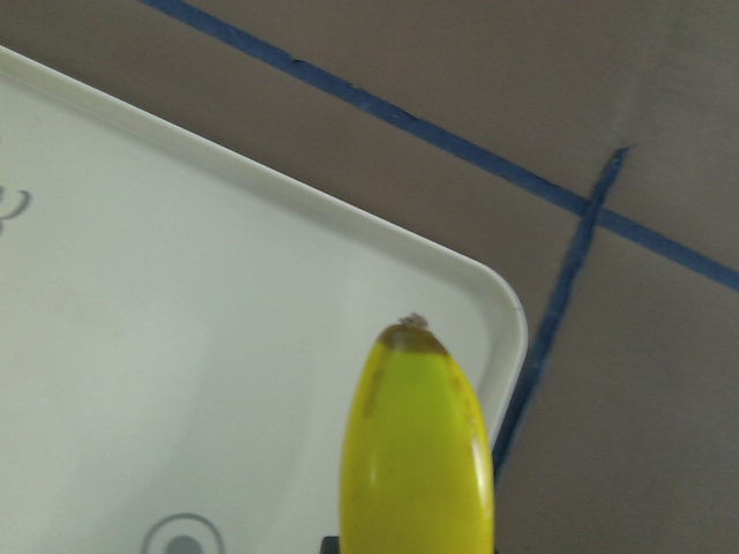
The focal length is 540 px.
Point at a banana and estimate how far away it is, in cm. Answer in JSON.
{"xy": [417, 462], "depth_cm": 11.9}
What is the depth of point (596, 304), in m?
0.267
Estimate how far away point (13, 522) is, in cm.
23.1
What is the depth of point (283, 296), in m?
0.251
